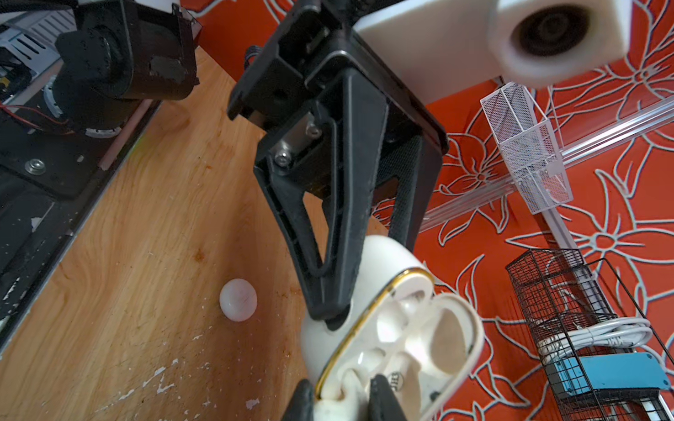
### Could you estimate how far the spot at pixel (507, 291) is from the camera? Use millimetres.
727

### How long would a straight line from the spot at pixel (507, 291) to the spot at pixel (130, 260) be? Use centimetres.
75.5

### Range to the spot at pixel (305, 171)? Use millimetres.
135

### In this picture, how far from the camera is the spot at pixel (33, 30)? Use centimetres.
33.3

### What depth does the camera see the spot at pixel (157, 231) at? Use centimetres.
35.2

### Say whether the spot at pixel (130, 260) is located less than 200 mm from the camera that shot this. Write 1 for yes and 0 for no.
0

